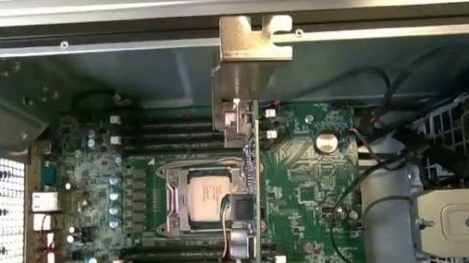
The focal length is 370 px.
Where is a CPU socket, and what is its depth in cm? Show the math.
Position in the image: (198, 185)
Opposite edges: (198, 160), (202, 233)
Size in pixels = √((202 - 198)² + (233 - 160)²) = 73 px
True size ≈ 6.9 cm
Depth = focal length · true size / size in pixels = 370 · 6.9 / 73 = 35.0 cm
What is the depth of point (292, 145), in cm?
35.2
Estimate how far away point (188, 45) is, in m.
0.21
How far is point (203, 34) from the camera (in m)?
0.21
